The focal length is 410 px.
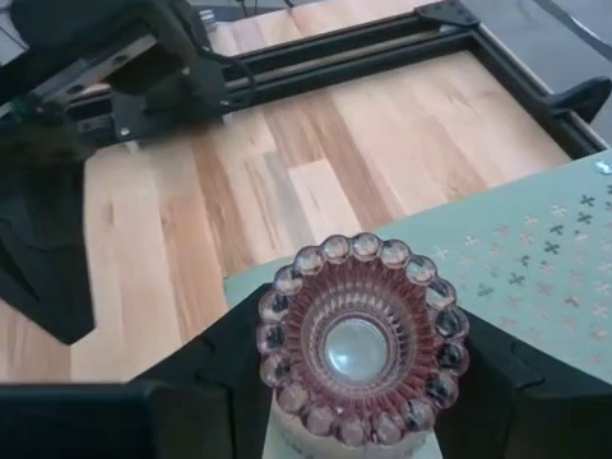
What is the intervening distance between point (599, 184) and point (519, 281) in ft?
0.246

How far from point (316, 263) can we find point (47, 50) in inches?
4.20

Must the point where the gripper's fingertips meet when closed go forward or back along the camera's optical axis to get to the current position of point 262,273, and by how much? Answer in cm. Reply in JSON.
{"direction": "forward", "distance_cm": 7.9}

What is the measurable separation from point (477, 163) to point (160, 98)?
340mm

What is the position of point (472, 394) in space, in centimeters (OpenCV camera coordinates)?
(2.8, 2.8, 7.0)

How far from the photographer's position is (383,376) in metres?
0.071

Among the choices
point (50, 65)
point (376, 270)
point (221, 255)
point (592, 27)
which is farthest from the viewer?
point (592, 27)

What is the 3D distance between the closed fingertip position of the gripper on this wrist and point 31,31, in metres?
0.118

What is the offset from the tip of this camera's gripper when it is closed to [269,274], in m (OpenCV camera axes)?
(-0.027, 0.001, 0.078)

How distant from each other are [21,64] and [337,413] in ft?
0.458

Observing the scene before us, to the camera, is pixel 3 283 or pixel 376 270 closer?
pixel 376 270

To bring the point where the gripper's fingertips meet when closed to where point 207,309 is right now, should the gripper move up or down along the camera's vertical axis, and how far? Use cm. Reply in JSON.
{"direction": "down", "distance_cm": 4.7}

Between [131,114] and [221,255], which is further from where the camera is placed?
[131,114]

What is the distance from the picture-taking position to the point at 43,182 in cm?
15.0

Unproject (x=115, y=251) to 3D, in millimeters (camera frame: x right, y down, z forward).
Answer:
(-176, 21, 382)

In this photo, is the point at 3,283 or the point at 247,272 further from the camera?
the point at 247,272

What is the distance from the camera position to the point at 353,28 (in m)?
0.522

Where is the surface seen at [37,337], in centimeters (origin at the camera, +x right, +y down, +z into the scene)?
(-22.2, 8.9, 34.0)

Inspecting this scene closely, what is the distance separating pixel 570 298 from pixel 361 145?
0.294 metres

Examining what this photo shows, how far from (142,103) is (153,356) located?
0.275 m

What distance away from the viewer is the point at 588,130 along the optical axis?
411 mm

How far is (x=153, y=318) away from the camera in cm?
34.4

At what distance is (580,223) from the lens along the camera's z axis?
0.194 m

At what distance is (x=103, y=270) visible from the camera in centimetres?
37.2

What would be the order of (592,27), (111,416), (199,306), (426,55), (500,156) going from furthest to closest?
(592,27)
(426,55)
(500,156)
(199,306)
(111,416)

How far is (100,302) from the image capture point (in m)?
0.355

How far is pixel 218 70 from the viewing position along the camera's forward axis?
0.485 m
